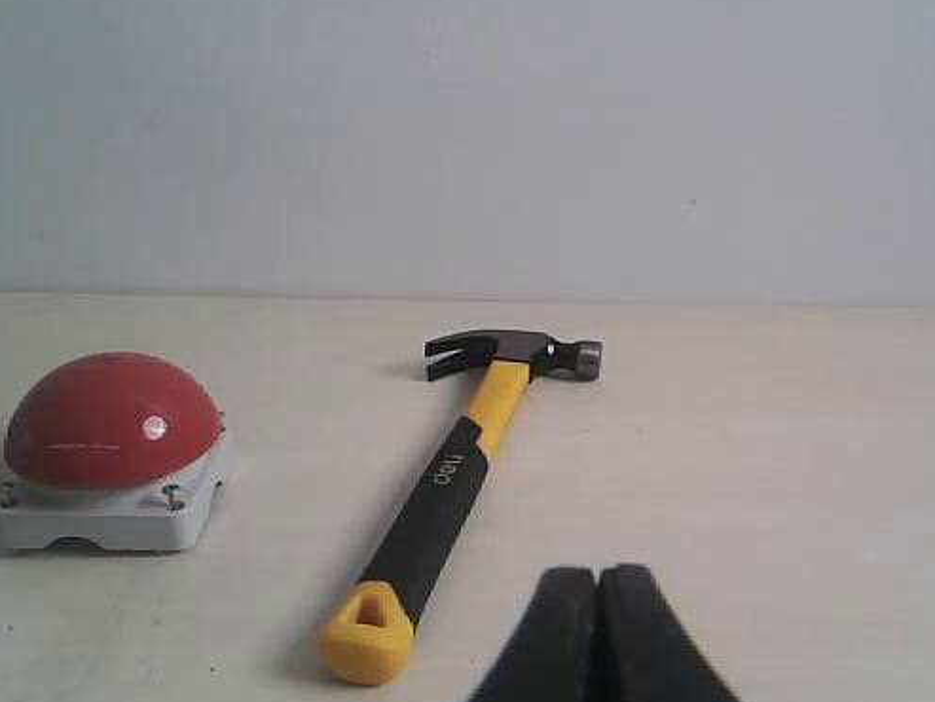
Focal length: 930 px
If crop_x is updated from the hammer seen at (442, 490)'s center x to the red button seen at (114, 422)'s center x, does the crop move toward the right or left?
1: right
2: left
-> 2: left
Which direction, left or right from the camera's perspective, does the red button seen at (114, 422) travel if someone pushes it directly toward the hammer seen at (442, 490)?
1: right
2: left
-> 1: right
